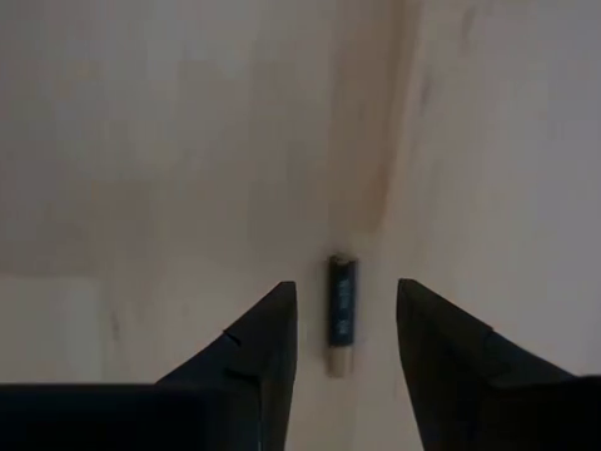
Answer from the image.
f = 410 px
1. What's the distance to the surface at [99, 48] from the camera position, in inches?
about 4.6 in
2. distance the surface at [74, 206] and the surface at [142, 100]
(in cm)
about 3.9 cm
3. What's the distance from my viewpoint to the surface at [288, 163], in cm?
about 13.1 cm
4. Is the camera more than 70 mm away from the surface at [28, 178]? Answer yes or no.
yes
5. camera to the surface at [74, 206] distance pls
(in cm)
about 12.5 cm
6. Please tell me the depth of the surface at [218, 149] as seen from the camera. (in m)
about 0.127 m
